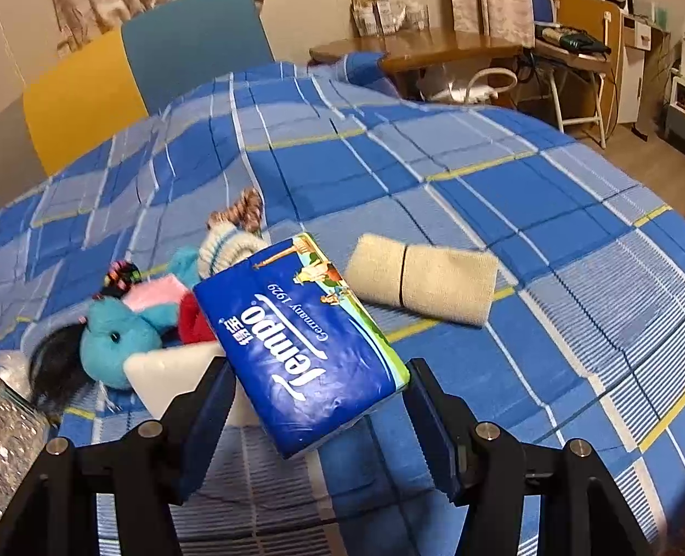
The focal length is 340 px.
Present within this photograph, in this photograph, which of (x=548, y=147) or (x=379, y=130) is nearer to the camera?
(x=548, y=147)

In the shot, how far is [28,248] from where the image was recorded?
1.489 feet

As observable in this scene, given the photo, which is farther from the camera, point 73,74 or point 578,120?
point 578,120

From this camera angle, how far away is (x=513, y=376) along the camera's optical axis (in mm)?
184

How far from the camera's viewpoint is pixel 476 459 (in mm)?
69

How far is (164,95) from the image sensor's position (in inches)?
28.13

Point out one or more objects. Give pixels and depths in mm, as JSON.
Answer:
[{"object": "turquoise plush toy", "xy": [118, 338], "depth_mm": 200}, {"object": "striped sock", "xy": [227, 247], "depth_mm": 251}, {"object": "blue checked cloth", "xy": [430, 165], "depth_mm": 358}, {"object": "blue Tempo tissue pack", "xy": [304, 340], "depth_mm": 107}, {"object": "wooden side table", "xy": [430, 50], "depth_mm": 703}, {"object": "white soft block", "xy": [167, 373], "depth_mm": 176}]

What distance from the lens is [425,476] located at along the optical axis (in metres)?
0.154

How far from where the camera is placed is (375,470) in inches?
6.36

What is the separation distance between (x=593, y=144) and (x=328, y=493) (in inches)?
74.20

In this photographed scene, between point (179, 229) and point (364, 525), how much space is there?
356 millimetres

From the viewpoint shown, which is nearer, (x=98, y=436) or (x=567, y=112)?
(x=98, y=436)

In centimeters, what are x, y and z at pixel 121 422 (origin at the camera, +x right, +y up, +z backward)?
(-16.8, -11.3, -20.2)

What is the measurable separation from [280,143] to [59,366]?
37.0 cm

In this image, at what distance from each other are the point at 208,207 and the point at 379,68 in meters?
0.547

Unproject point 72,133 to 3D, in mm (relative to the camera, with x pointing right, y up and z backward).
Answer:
(-748, 409, -653)

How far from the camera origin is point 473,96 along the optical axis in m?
0.791

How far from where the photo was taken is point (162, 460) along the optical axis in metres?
0.064
